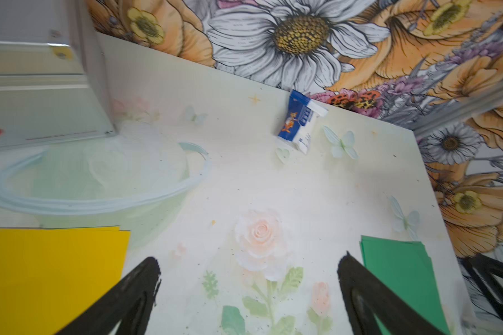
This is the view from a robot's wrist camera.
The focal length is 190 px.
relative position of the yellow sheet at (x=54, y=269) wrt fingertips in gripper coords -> 0.234 m to the left, 0.120 m down and 0.084 m forward.
